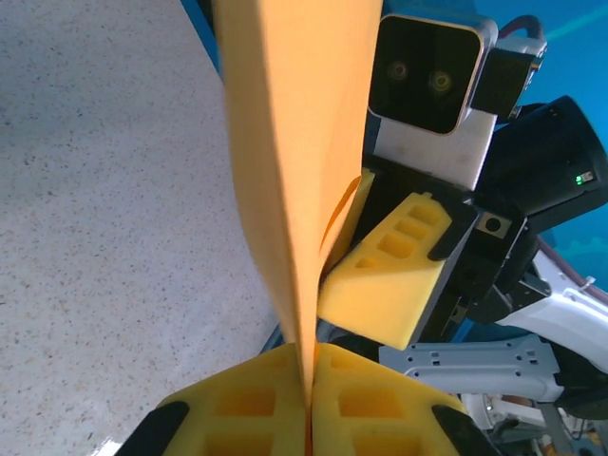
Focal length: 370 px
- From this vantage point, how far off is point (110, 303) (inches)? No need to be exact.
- 14in
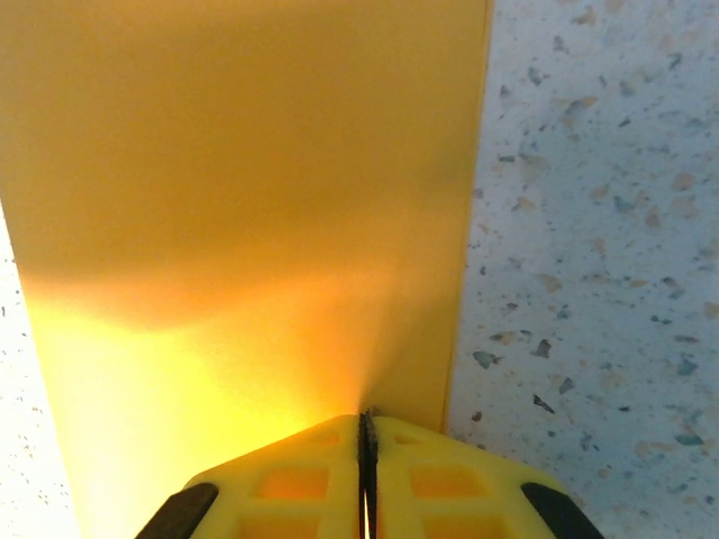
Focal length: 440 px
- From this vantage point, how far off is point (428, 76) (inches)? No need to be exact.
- 3in
